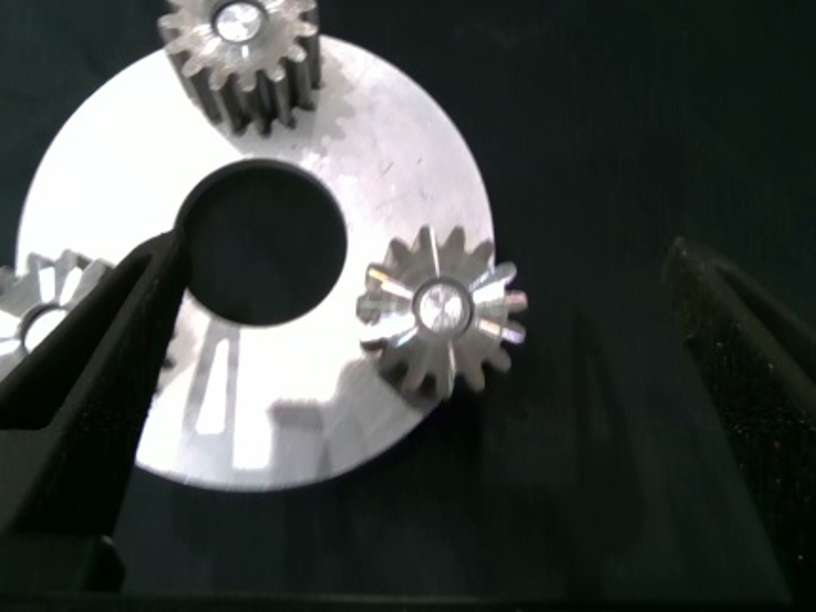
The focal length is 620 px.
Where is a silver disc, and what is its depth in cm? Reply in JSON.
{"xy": [277, 410], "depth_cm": 16.7}
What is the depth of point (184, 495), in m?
0.169
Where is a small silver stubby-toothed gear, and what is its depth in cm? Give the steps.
Location: (239, 25)
Edges: (164, 48), (317, 37)
Apparent size = √((317 − 164)² + (48 − 37)²) = 153 px
True size ≈ 4.0 cm
Distance = focal length × true size ÷ apparent size = 620 × 4.0 ÷ 153 = 16.2 cm
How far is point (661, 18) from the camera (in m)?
0.209
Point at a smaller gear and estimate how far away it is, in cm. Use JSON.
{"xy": [21, 311], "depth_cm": 14.3}
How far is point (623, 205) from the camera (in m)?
0.194
